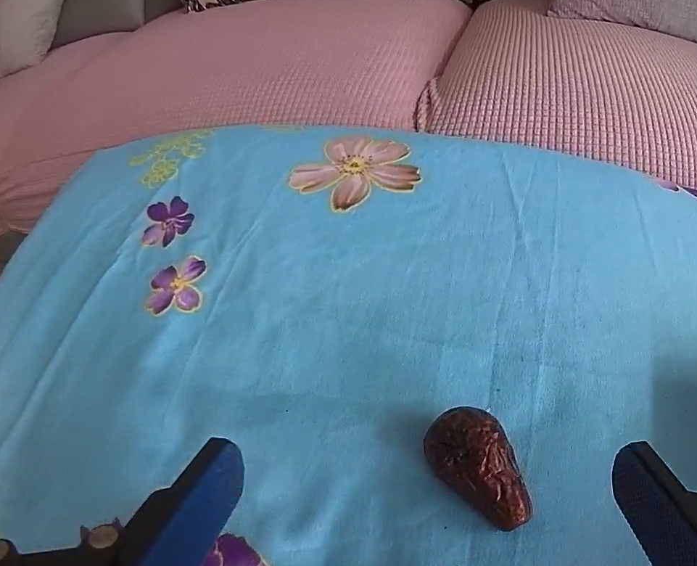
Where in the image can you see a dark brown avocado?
[479, 477]

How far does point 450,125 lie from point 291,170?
163 mm

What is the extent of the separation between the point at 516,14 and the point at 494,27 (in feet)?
0.232

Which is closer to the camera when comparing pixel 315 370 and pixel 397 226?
pixel 315 370

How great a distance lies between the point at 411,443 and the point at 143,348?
6.05 inches

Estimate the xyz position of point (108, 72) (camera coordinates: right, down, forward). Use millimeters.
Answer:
(-391, -329, 574)

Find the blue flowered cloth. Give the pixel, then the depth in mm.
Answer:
[386,308], 226 mm

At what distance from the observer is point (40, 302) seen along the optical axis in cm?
26.1

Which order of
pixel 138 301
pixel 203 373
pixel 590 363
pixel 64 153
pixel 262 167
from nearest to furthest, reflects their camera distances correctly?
1. pixel 590 363
2. pixel 203 373
3. pixel 138 301
4. pixel 262 167
5. pixel 64 153

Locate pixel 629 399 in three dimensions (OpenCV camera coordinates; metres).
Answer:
(0.132, 0.055, 0.175)

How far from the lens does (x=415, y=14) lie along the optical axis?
0.571m

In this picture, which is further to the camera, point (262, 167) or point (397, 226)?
point (262, 167)

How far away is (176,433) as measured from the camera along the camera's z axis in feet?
0.649

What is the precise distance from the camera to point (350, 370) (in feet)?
0.682

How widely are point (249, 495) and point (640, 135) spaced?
0.398 meters

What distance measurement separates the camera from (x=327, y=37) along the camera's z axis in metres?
0.495

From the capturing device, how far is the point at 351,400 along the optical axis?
0.653 feet

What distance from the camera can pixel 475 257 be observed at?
23.9 centimetres

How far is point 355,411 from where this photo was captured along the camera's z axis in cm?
19.5
